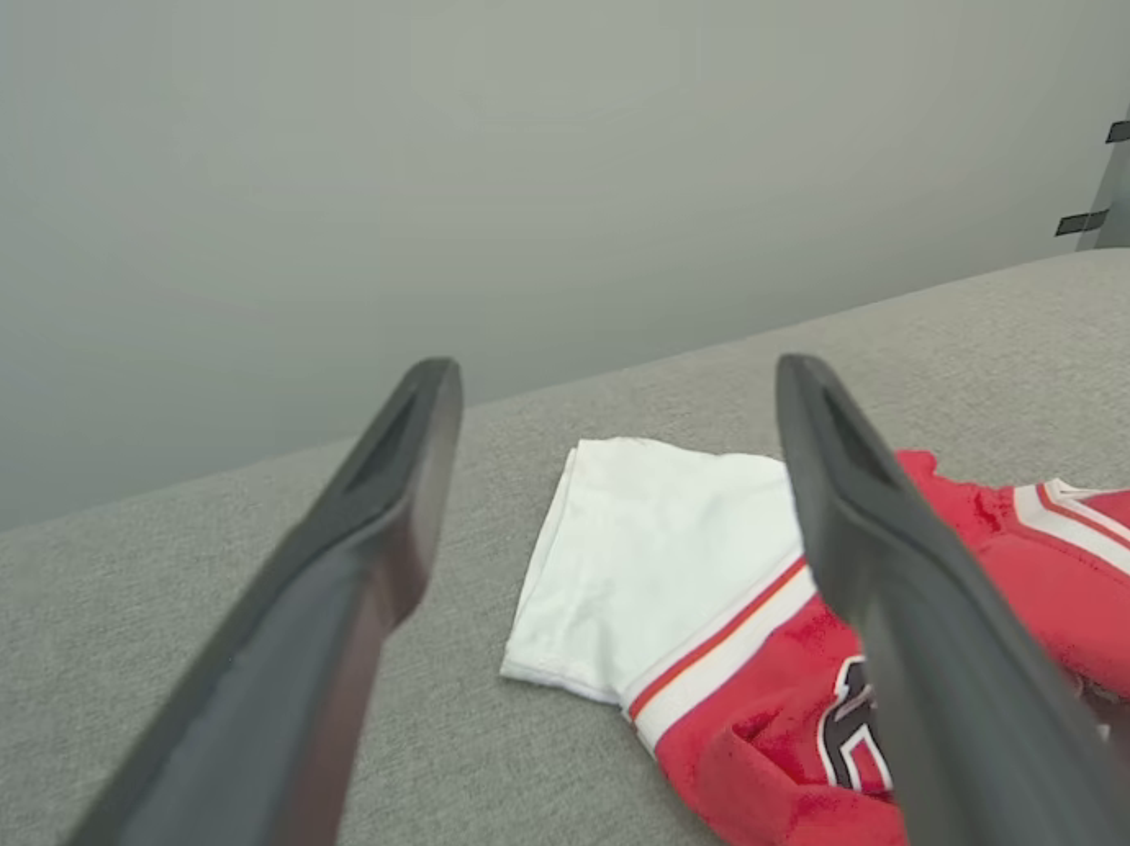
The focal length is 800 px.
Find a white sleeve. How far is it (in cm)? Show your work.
Position in the image: (673, 532)
Endpoints: (539, 541), (743, 596)
Apparent size = √((743 - 539)² + (596 - 541)²) = 211 px
Physical size ≈ 7.9 cm
Depth = focal length × physical size / apparent size = 800 × 7.9 / 211 = 30.0 cm
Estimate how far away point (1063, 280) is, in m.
0.54
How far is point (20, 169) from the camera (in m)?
0.45
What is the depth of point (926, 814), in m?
0.06
